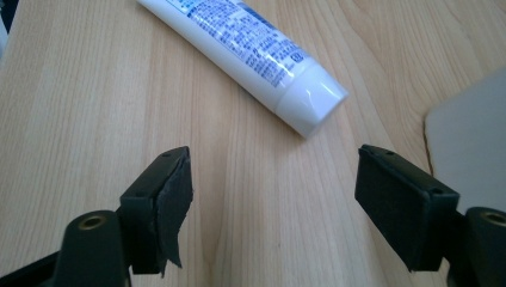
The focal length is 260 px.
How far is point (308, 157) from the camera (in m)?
0.17
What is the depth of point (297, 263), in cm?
14.5
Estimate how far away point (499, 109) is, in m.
0.14
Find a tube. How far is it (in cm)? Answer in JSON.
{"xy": [251, 54], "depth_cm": 14.6}
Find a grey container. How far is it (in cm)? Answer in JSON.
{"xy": [471, 156], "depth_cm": 15.0}
